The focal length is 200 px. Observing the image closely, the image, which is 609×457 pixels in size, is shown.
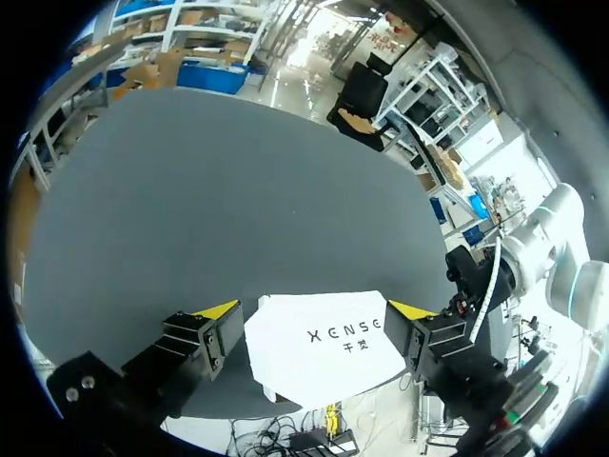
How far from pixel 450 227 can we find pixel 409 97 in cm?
212.2

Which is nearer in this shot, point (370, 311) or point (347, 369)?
point (347, 369)

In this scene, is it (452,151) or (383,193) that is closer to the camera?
(383,193)

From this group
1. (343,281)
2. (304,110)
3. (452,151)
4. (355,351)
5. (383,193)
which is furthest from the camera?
(304,110)

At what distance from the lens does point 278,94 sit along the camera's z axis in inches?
80.36

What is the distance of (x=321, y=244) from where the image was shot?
1.188 ft

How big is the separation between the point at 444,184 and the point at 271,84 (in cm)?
247.2

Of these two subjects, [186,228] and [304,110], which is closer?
[186,228]

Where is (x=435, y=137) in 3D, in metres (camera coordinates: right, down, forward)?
(2.099, -1.682, 2.676)

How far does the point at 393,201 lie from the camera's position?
561mm

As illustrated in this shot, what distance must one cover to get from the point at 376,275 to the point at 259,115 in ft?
1.614

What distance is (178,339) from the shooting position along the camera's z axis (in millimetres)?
61

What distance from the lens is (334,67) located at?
2.634 meters

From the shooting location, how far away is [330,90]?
2910mm

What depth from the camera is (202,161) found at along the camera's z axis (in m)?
0.315

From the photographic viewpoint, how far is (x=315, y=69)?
2.798m

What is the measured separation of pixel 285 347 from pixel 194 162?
33.9cm

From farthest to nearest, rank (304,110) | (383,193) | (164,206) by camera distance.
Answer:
(304,110), (383,193), (164,206)

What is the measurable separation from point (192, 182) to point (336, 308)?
30.8cm

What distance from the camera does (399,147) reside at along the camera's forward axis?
3.081 metres

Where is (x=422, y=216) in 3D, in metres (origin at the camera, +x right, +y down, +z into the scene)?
(0.379, -0.065, 0.624)

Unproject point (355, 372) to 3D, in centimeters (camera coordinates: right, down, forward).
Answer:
(5.3, 17.1, 20.3)

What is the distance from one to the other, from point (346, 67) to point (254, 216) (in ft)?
12.573
